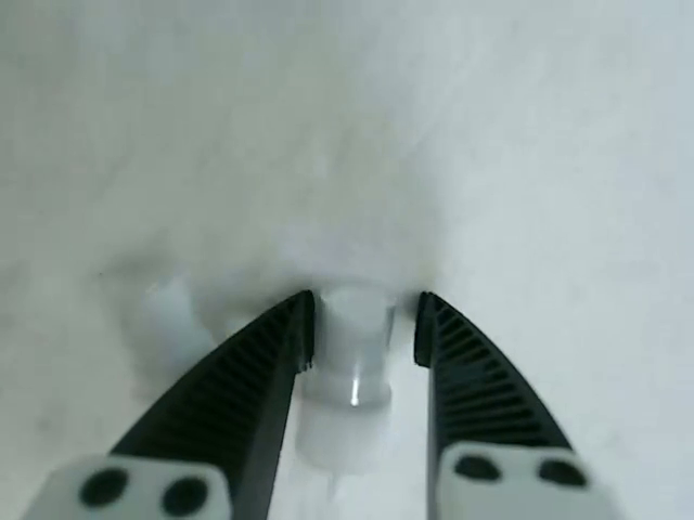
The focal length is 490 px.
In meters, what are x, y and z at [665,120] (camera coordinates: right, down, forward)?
(0.084, -0.038, 0.133)

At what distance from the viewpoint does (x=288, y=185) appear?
0.129m

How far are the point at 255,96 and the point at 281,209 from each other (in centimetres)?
2.9

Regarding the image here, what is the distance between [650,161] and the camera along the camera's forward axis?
13.7 cm

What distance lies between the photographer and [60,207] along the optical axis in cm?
12.5

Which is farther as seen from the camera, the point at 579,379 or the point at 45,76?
the point at 579,379

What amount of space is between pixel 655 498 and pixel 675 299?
89mm

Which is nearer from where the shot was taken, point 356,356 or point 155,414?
point 155,414

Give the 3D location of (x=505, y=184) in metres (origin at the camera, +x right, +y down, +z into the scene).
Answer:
(0.041, -0.021, 0.135)

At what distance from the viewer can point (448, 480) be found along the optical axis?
7.7 centimetres

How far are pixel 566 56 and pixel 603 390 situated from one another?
0.358ft

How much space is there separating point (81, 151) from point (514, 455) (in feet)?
0.385

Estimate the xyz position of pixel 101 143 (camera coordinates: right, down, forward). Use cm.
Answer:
(-6.3, -2.9, 12.0)

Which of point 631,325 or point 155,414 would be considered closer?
point 155,414

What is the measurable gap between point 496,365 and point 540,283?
0.051 m

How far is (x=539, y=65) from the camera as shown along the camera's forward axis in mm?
124

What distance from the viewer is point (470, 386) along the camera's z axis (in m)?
0.101

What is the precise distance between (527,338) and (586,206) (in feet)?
0.146

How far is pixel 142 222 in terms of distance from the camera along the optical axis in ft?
0.423

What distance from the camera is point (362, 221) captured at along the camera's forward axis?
0.445 feet

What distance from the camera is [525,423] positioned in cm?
9.1
